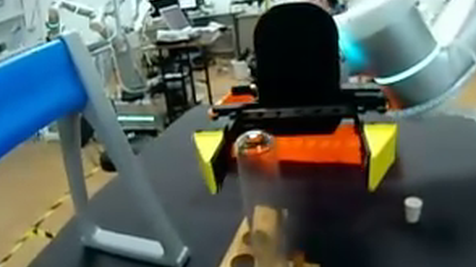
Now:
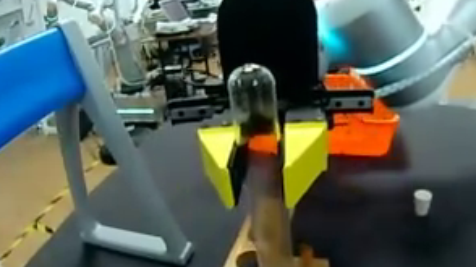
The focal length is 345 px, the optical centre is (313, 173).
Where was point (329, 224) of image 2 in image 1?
[321, 229]
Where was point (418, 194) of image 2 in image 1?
[408, 202]
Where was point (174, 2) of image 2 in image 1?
[174, 10]
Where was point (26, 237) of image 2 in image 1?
[26, 241]
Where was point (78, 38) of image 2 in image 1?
[80, 48]
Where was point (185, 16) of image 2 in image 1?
[185, 25]
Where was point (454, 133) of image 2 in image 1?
[448, 141]
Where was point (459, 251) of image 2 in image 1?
[449, 256]
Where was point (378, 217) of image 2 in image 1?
[370, 223]
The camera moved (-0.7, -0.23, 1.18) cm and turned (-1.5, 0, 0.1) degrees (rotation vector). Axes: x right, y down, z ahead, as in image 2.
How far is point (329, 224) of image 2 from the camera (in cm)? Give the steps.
Same point in image 1: (321, 229)
Lens distortion: small
With the camera's turn undone = (321, 229) rotated by (1.5, 0, -0.1) degrees = (321, 220)
Disparity in x = 321 - 329 = -8 px, too small to triangulate
Estimated depth ≈ 40.8 cm
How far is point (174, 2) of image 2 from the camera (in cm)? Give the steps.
Same point in image 1: (174, 10)
Lens distortion: too large to triangulate
Estimated depth ≈ 231.1 cm
